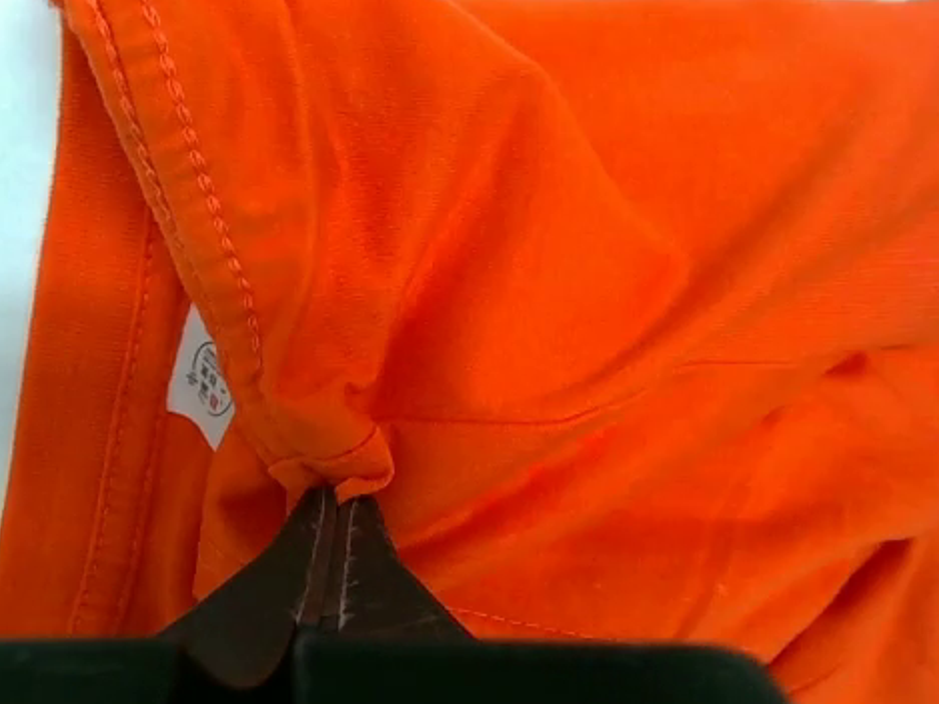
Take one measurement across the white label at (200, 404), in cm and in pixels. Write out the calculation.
Real span ≈ 2.3 cm
Edges: (180, 341), (213, 446)
Span in the image = √((213 − 180)² + (446 − 341)²) = 110 px
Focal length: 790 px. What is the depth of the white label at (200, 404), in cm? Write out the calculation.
Depth = focal length × real span / span in the image = 790 × 2.3 / 110 = 16.5 cm
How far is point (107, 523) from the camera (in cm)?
16.3
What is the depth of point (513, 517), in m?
0.170
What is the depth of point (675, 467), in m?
0.180
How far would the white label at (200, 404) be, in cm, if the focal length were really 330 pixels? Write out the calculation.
Depth = focal length × real span / span in the image = 330 × 2.3 / 110 = 6.9 cm
